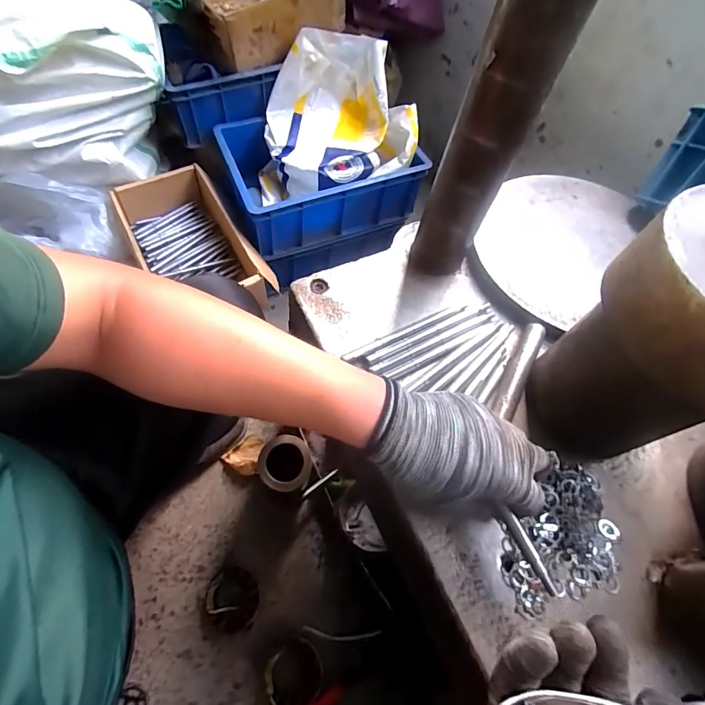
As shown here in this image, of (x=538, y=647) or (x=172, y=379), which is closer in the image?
(x=538, y=647)

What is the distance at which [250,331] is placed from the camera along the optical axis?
346mm

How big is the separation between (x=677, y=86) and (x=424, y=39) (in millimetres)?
618

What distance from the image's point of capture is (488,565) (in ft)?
1.28

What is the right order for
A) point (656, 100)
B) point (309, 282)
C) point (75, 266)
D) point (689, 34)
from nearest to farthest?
point (75, 266)
point (309, 282)
point (689, 34)
point (656, 100)

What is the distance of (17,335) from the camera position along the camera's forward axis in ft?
0.85

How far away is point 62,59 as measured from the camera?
2.125ft

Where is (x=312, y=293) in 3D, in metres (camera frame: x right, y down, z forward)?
(-0.050, -0.073, 0.492)

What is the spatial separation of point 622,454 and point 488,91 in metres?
0.36

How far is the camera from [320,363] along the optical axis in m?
0.35

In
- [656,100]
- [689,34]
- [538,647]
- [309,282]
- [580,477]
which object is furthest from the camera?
[656,100]

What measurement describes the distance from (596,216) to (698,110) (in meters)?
0.15

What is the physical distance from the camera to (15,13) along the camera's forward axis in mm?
566

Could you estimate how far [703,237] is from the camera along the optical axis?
0.28 m

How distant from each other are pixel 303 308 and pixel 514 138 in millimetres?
268

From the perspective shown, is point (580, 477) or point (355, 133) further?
point (355, 133)

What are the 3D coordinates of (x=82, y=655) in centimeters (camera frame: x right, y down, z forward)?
(-18.7, 20.5, 29.9)

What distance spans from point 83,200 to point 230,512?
2.222 feet

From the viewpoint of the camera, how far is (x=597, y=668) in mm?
286

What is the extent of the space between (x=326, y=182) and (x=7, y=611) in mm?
806

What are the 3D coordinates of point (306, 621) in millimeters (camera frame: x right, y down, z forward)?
(-81, 423, 730)

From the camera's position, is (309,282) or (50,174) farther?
(50,174)

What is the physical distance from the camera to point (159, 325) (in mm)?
327
